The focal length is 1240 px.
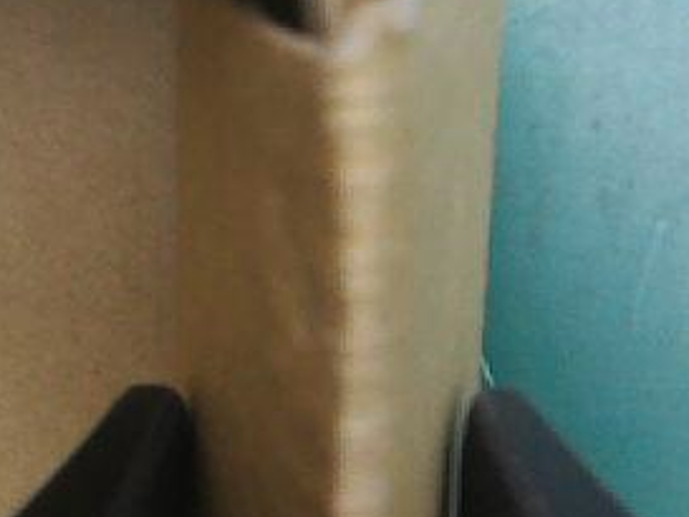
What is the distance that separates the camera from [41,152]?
0.194 meters

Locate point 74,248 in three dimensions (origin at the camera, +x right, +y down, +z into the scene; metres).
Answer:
(-0.043, -0.002, 0.196)

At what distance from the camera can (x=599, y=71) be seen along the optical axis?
0.658 feet

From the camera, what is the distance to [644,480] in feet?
0.658

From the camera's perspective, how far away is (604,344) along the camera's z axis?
201 mm

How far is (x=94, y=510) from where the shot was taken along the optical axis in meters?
0.094

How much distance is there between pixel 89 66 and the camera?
0.629 ft

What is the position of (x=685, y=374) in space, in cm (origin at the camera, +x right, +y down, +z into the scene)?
(5.3, 1.8, 19.9)

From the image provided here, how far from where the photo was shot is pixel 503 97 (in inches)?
7.99

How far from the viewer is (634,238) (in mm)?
200

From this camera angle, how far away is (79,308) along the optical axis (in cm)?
19.8

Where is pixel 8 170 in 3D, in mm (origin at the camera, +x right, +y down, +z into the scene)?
(-53, -14, 195)
